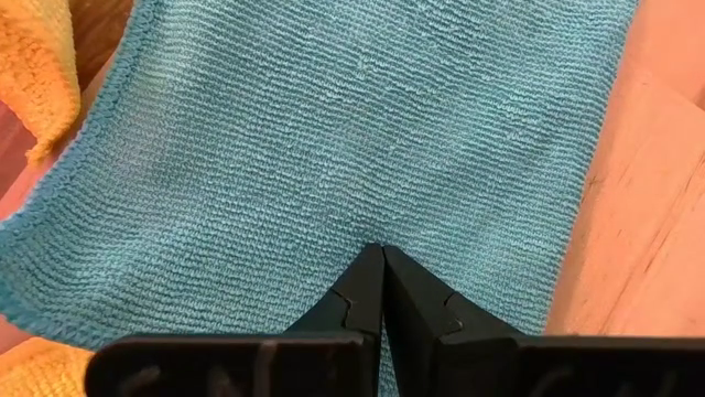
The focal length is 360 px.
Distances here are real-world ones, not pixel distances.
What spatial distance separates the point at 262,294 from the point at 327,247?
22mm

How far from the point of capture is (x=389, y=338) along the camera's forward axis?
0.091m

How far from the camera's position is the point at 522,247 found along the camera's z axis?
4.15 inches

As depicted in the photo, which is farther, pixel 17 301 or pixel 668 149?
pixel 668 149

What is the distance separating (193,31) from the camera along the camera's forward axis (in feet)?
0.313

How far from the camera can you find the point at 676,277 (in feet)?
0.358

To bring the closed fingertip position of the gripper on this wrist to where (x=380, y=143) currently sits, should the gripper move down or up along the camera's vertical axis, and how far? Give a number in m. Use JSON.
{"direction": "up", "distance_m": 0.036}

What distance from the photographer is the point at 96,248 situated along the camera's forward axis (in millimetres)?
95

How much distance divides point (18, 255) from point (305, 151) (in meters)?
0.076

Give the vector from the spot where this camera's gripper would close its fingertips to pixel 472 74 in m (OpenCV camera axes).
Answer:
(0.026, -0.058, 0.000)

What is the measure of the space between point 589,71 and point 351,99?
2.94 inches

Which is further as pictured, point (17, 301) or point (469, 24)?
point (469, 24)

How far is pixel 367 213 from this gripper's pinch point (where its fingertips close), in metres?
0.018

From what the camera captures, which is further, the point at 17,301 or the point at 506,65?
the point at 506,65

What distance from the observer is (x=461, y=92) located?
10.9 centimetres

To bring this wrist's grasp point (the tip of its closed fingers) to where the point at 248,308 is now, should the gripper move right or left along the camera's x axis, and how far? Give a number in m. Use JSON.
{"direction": "left", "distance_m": 0.039}

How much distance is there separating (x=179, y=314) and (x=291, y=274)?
0.102ft

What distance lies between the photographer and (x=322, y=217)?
10.2cm

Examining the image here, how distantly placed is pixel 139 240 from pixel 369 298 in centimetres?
6.7

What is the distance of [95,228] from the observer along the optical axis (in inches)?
3.74

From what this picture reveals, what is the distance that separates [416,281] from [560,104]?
7.5cm

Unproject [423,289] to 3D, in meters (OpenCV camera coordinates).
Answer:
(0.014, 0.018, 0.075)

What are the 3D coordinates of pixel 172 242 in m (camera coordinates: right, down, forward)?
(-0.049, 0.011, 0.096)

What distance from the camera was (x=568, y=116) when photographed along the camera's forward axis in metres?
0.109

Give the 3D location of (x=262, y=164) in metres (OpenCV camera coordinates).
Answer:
(-0.026, -0.010, 0.101)
